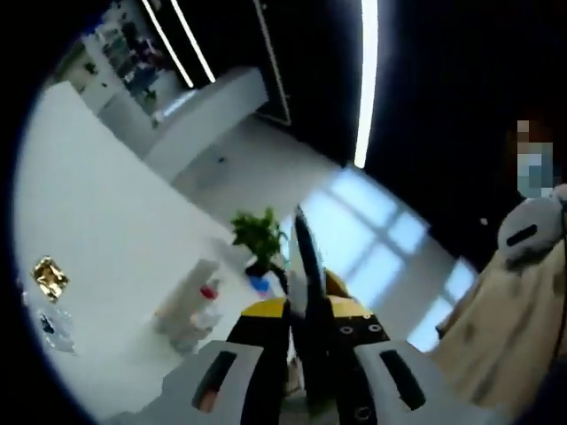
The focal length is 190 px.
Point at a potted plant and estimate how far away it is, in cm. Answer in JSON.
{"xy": [260, 234], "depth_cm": 106.7}
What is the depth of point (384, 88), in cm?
167.4
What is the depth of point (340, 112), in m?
2.430
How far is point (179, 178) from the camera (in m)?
2.879
